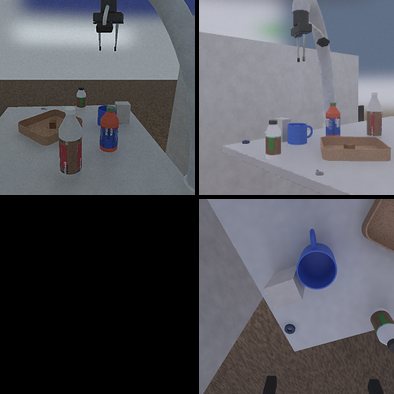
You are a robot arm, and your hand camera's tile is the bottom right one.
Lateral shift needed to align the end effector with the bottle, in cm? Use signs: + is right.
16.4
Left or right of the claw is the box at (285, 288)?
left
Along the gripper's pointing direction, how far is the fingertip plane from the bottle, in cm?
25.1
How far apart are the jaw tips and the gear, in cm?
42.3
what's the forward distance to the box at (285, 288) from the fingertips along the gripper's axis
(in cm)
25.1
